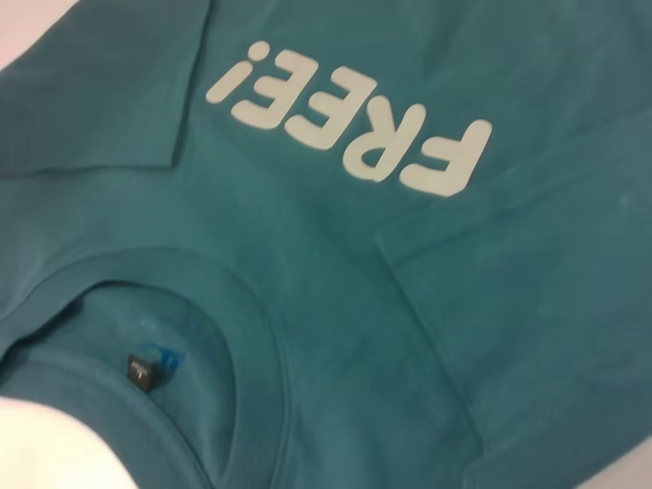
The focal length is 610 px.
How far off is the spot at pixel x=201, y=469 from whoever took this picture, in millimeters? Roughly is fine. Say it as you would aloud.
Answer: three hundred nineteen millimetres
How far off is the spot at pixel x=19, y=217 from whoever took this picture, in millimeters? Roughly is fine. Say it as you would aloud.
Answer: four hundred fifteen millimetres
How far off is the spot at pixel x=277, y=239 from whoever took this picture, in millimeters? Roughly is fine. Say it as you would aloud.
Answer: three hundred seventy millimetres
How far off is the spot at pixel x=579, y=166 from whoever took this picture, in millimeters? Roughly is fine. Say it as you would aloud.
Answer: three hundred fifty-six millimetres
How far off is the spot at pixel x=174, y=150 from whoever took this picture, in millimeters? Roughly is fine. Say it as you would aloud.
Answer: four hundred fourteen millimetres
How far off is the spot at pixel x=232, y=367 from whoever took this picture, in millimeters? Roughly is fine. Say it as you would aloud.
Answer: three hundred forty millimetres
